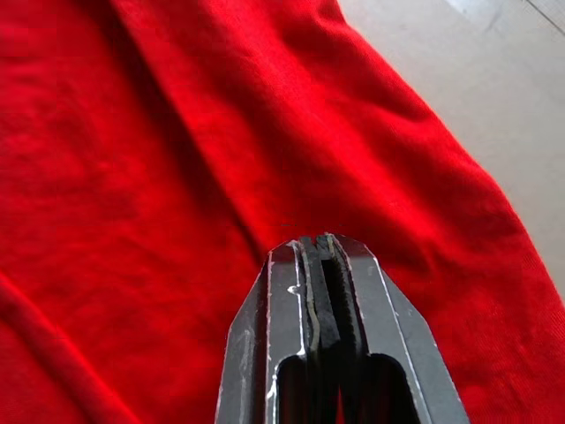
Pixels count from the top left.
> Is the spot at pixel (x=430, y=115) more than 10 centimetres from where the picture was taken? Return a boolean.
True
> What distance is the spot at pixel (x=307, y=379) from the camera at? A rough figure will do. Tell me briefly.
Its depth is about 6 centimetres.
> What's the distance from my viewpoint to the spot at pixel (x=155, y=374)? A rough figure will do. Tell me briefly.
Roughly 9 centimetres from the viewpoint.
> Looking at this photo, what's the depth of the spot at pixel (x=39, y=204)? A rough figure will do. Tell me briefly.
Somewhere near 11 centimetres.
